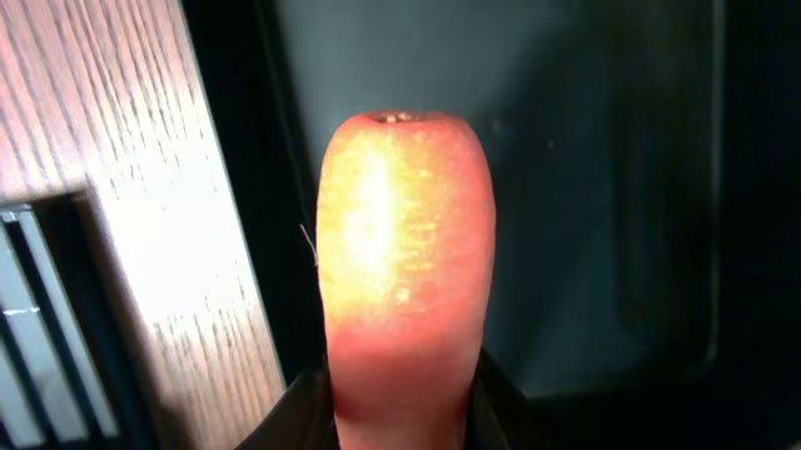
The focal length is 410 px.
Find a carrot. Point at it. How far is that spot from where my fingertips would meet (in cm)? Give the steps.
Where the fingertips would meet: pixel (399, 369), depth ≈ 9.5 cm
Carrot: pixel (403, 250), depth ≈ 7.2 cm
Forward = object depth - fingertip depth = 7.2 - 9.5 = -2.3 cm
Right of the fingertips ≈ 0.1 cm
Down from the fingertips ≈ -2.9 cm
Straight-line distance = sqrt(forward^2 + right^2 + down^2) = sqrt((-2.3)^2 + 0.1^2 + (-2.9)^2) = 3.7 cm
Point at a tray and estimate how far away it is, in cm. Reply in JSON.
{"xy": [588, 188], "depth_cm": 16.4}
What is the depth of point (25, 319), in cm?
16.0
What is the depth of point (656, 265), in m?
0.171
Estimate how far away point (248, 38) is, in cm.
14.7
